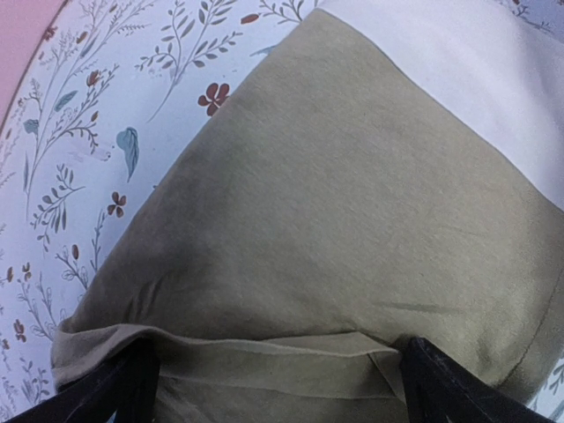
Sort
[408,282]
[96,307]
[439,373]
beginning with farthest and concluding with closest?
[96,307], [408,282], [439,373]

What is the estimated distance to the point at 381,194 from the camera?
0.10 metres

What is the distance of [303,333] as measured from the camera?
0.326 ft

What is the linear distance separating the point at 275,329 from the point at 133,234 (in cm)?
6.9

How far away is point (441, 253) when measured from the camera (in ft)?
0.31

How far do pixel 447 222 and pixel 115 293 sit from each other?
0.450 feet

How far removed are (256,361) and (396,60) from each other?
0.438 ft

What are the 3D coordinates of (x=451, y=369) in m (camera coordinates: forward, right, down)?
(0.067, 0.048, 0.046)

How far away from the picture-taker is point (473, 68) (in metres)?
0.10

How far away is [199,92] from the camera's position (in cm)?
12.9

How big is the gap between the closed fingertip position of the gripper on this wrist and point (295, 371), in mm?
10

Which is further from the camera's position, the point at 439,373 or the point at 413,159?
the point at 413,159

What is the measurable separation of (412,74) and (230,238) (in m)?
0.10

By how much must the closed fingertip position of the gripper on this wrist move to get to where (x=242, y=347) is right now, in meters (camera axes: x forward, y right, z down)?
(0.008, -0.014, 0.000)

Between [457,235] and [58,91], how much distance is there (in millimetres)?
241

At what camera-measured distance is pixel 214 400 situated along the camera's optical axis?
0.340 feet

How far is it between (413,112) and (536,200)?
64mm

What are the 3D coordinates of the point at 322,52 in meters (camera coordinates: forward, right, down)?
(0.115, 0.018, -0.066)

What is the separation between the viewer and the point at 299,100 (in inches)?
4.35

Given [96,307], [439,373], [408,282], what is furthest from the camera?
[96,307]

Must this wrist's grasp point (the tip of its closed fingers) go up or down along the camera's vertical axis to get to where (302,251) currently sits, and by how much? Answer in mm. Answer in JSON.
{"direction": "up", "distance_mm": 37}

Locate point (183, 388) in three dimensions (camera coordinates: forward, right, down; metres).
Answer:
(0.107, -0.040, 0.076)

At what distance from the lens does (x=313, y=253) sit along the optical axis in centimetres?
10.2

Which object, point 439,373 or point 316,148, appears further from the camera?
point 316,148

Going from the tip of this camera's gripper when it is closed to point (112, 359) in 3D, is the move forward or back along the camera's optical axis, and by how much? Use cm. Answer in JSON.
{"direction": "back", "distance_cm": 2.0}

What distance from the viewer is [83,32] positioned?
16.2 centimetres

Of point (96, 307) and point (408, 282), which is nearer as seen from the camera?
point (408, 282)
